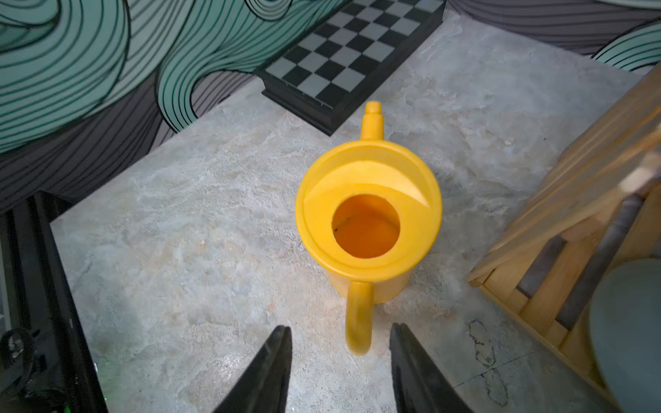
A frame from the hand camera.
From this vantage point, how far off is the yellow container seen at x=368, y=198, in meters?
0.16 m
Which way should the end effector shift to line up with the yellow container, left or right?
right
